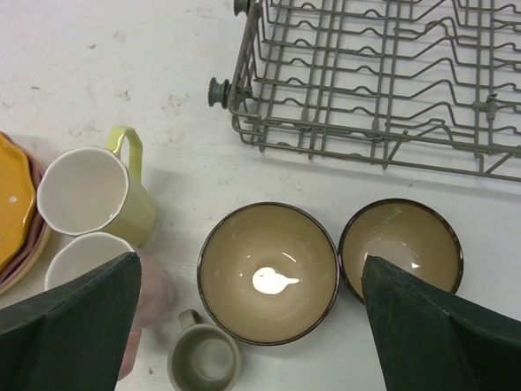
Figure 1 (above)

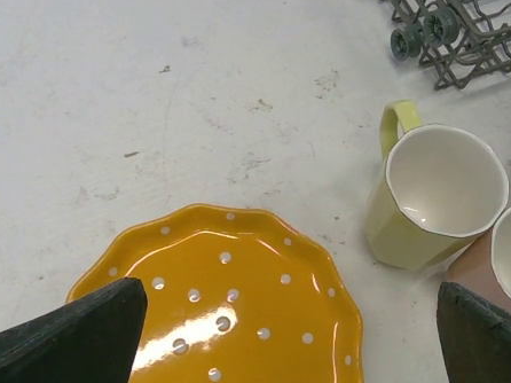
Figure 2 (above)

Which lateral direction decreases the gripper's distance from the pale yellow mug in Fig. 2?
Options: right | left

right

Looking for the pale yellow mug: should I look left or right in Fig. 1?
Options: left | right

left

